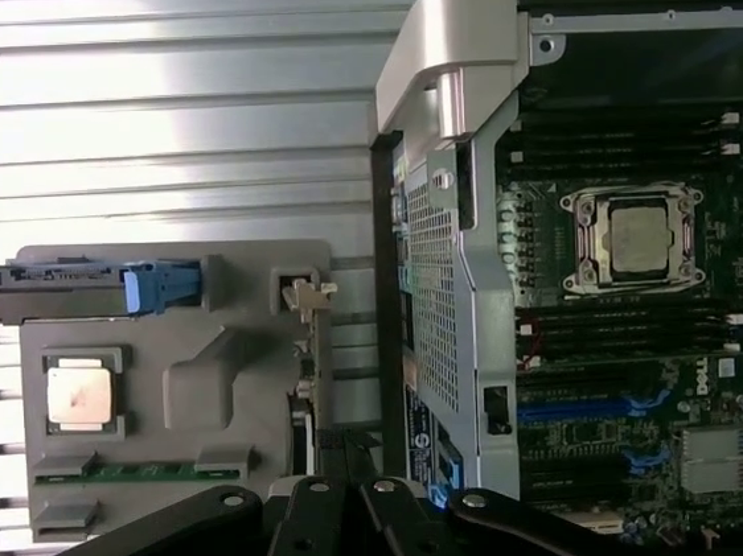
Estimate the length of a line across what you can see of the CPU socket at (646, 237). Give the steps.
Physical span ≈ 8.4 cm
Edges: (575, 240), (693, 236)
Apparent span = √((693 - 575)² + (240 - 236)²) = 118 px
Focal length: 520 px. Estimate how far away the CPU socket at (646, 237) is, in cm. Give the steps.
Distance = focal length × physical span / apparent span = 520 × 8.4 / 118 = 37.0 cm
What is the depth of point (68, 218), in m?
0.366
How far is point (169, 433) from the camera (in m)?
0.371
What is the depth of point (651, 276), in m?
0.356
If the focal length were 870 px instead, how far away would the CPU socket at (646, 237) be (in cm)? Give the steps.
Distance = focal length × physical span / apparent span = 870 × 8.4 / 118 = 61.9 cm
